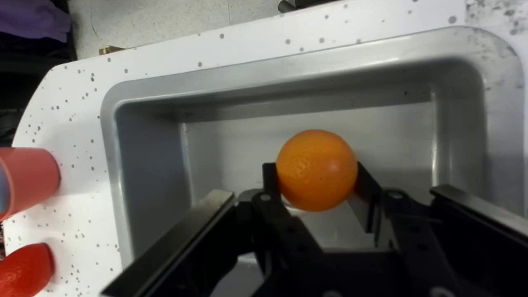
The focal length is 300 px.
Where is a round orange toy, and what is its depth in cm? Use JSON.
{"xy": [316, 163], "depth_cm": 14.6}
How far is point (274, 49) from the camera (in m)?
0.180
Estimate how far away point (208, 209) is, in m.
0.115
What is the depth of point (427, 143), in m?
0.199
